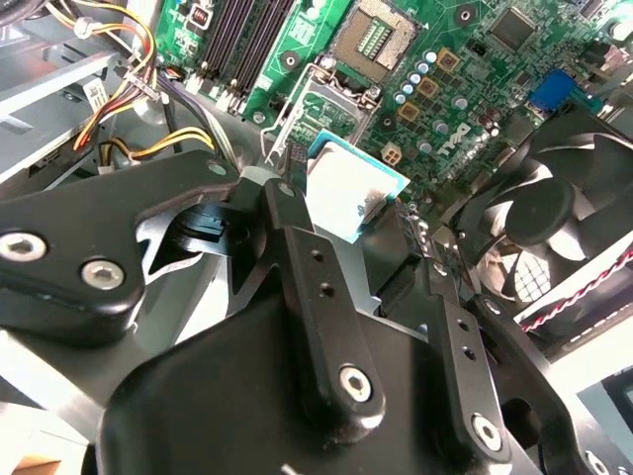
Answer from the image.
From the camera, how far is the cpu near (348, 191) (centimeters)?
14.8 centimeters
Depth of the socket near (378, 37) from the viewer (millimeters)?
233 millimeters
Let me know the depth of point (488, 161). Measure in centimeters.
27.6 centimeters
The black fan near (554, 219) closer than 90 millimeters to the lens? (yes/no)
No
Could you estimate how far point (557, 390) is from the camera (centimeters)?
9.9 centimeters
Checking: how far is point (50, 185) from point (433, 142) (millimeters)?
255 millimeters
